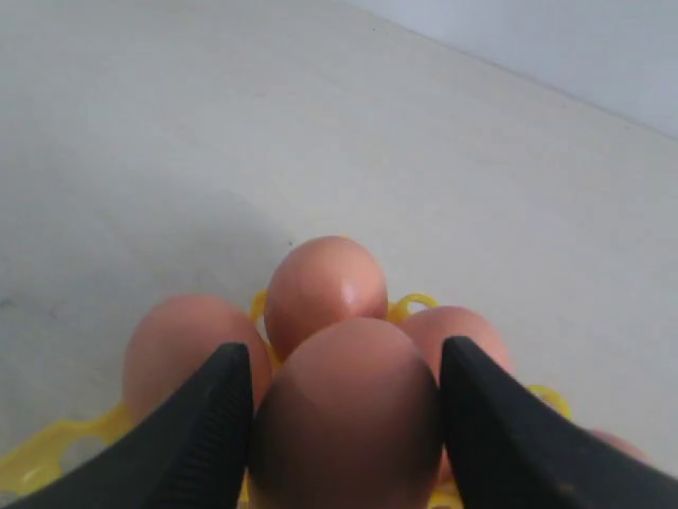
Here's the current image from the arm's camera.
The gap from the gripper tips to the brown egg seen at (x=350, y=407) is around 2.0 centimeters.
